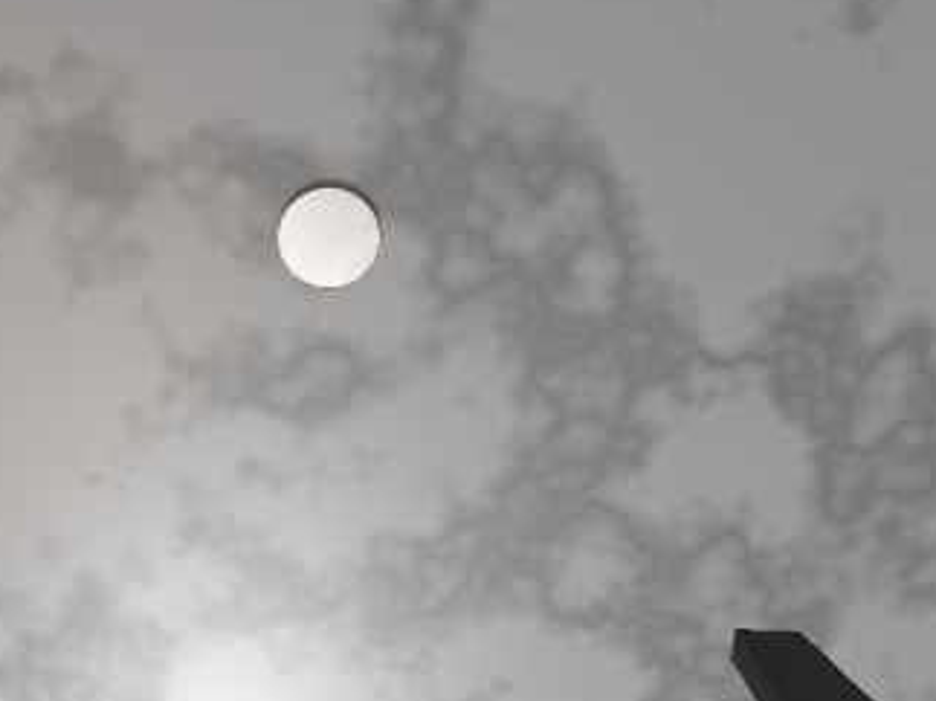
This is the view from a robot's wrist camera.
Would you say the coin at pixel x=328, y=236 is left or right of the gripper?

right

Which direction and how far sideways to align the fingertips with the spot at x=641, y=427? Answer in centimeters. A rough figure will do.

right by 9 cm

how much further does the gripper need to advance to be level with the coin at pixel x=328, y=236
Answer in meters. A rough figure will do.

0.18 m

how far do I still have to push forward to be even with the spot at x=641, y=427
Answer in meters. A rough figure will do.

0.18 m

